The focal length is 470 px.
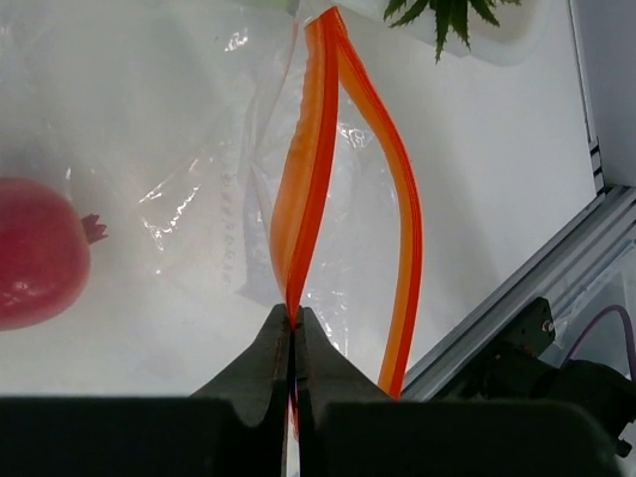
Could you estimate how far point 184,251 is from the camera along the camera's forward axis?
0.315 metres

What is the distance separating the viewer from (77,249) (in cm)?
23.7

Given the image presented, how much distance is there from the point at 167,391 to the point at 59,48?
0.759 ft

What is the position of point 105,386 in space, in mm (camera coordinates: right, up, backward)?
(-143, -100, -305)

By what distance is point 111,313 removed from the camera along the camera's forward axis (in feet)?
0.975

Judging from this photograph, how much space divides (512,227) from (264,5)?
338 millimetres

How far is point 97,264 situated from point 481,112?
0.352m

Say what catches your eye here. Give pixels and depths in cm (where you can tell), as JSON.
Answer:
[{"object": "bag", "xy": [181, 202], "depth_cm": 30.7}, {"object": "zipper", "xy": [306, 178]}]

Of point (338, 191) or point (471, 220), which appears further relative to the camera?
point (471, 220)

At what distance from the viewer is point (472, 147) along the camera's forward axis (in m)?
0.441

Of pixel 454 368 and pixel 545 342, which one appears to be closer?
pixel 454 368

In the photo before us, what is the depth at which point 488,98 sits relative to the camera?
0.440 meters

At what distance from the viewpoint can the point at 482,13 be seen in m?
0.236

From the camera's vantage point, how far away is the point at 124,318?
0.302 m

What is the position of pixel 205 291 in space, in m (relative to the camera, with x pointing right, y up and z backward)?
(-0.081, -0.038, -0.329)

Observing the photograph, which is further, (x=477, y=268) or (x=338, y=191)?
(x=477, y=268)

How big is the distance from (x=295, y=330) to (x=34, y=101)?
0.738 feet

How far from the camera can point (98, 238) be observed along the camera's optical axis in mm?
284
